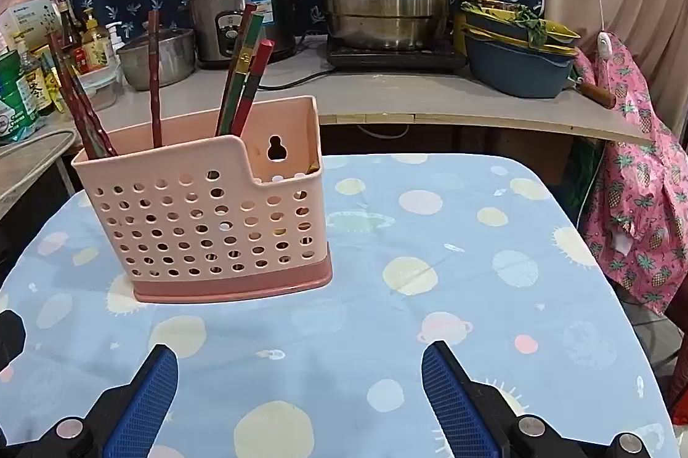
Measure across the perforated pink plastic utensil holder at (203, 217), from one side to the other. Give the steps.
Physical size ≈ 15.8 cm
Edge pixels: (190, 114), (222, 301)
Apparent size = √((222 - 190)² + (301 - 114)²) = 190 px
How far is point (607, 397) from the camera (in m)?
0.199
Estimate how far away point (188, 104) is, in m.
0.634
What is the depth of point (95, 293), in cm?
34.4
